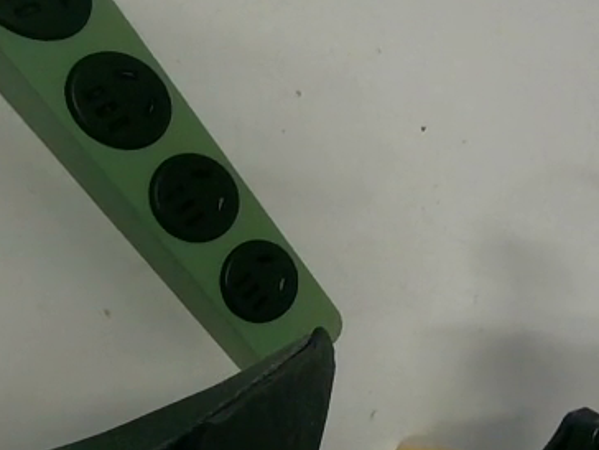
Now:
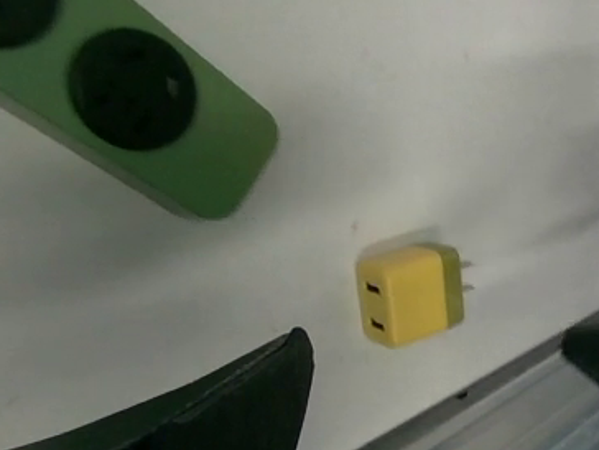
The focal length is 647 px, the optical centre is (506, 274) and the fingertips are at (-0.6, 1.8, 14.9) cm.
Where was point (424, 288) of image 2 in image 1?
out of view
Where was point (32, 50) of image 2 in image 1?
[208, 245]
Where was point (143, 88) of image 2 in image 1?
[266, 280]
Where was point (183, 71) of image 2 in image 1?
[292, 274]
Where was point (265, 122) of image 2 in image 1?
[338, 316]
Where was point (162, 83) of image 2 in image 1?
[277, 280]
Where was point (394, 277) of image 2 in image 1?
out of view
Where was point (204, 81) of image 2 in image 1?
[303, 282]
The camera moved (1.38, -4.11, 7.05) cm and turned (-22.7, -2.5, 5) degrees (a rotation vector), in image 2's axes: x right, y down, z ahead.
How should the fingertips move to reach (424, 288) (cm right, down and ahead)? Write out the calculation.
In image 1: out of view, so can't triangulate
Depth ≈ 30.1 cm
Right of the camera = (x − centre x) × depth ÷ focal length = (424 − 506) × 30.1 ÷ 647 = -3.8 cm
Down from the camera = (y − centre y) × depth ÷ focal length = (288 − 274) × 30.1 ÷ 647 = 0.7 cm
Offset = (right, down, depth) − fingertips = (-3.8, 0.7, 30.1) − (-0.6, 1.8, 14.9) = (-3.2, -1.1, 15.2) cm
Would closing now pinch that exact spot? no
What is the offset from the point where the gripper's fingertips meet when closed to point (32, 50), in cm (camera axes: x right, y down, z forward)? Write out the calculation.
In image 1: (208, 245)
Lens distortion: small
Without the rotation = (208, 245) rotated by (22.7, 2.5, -5) degrees = (202, 1)
Parallax in x = 202 − 32 = 170 px
Pixels from centre = 202 − 506 = -304 px
Depth = (focal length × move right − pixels from centre × move ahead) ÷ parallax = (647 × 1.38 − (-304) × 7.05) ÷ 170 = (892.86 − (-2143.2)) ÷ 170 = 3036.06 ÷ 170 = 17.9 cm
Right of the camera ≈ -13.4 cm
Down from the camera ≈ -6.3 cm
Offset = (right, down, depth) − fingertips = (-13.4, -6.3, 17.9) − (-0.6, 1.8, 14.9) = (-12.8, -8.1, 3.0) cm
Would closing now pinch that exact spot? no
